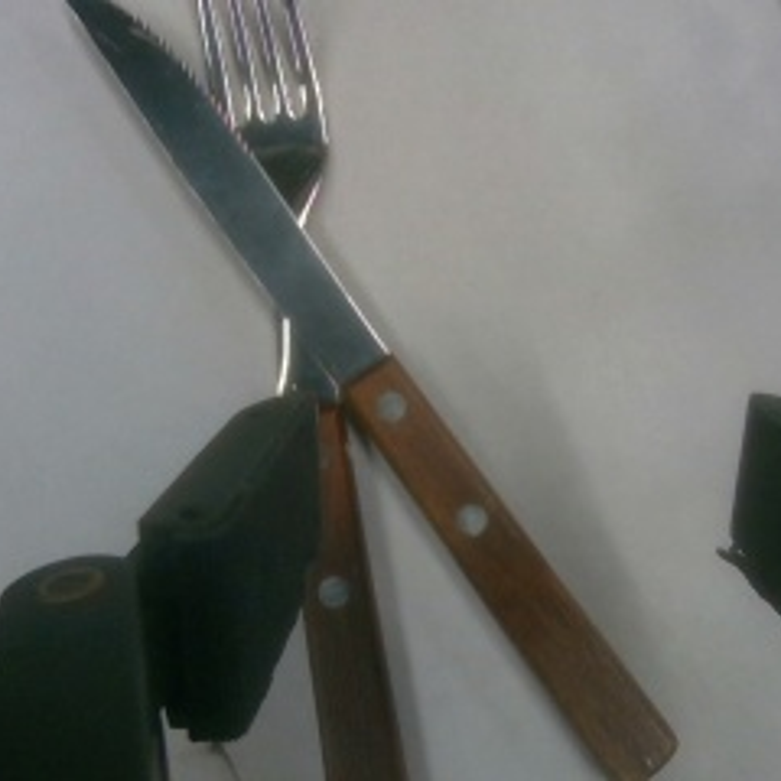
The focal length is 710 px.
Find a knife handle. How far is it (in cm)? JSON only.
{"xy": [606, 707], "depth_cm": 13.9}
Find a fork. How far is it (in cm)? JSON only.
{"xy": [255, 53], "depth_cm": 16.2}
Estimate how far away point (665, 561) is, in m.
0.153
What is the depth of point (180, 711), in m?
0.069
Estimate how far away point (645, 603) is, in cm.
15.2
